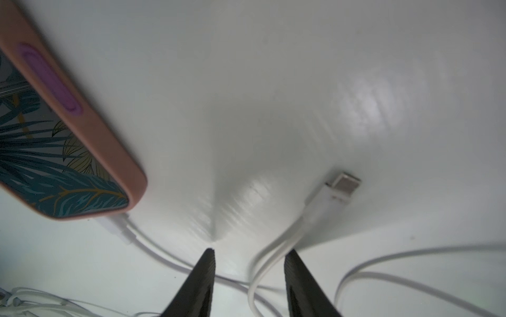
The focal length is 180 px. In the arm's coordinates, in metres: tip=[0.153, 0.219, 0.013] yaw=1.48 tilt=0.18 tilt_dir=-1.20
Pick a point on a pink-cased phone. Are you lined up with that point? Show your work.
Pink-cased phone: pixel (69, 171)
Where the gripper would land: (251, 247)
Gap right in the picture ~ -0.078 m
Gap up in the picture ~ 0.048 m
Picture right, in the arm's axes = (cos(yaw), sin(yaw)) = (cos(1.48), sin(1.48)) = (0.091, 0.996)
Picture up, in the arm's axes = (-sin(yaw), cos(yaw)) = (-0.996, 0.091)
Move = gap right * picture right + gap up * picture up = -0.078 * (0.091, 0.996) + 0.048 * (-0.996, 0.091) = (-0.055, -0.073) m
Target = tip + move = (0.153, 0.219) + (-0.055, -0.073) = (0.098, 0.146) m
Length of the move = sqrt((-0.055)**2 + (-0.073)**2) = 0.091 m
Lined up (within 0.02 m)? 0.091 >= 0.02, so no
